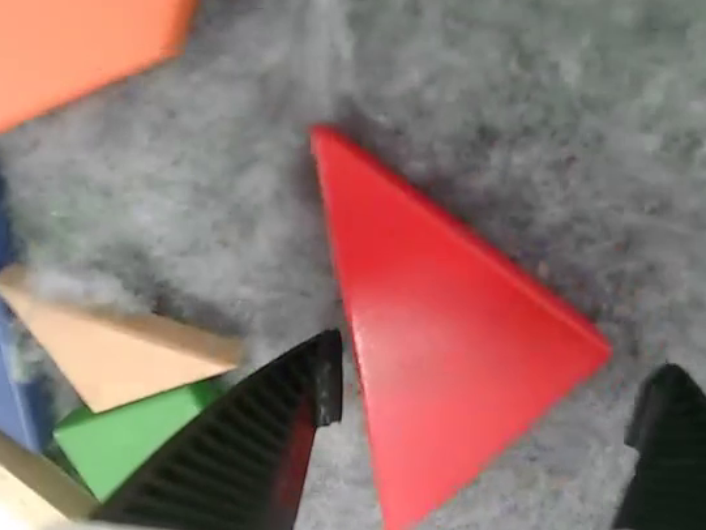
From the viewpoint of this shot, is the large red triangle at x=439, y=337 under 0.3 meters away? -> Yep.
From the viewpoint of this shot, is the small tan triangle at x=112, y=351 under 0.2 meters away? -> Yep.
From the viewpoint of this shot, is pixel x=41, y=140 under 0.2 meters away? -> Yep.
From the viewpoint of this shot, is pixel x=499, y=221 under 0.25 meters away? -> Yep.
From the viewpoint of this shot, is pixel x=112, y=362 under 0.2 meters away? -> Yep.
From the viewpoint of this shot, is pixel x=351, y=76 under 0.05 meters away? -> Nope.
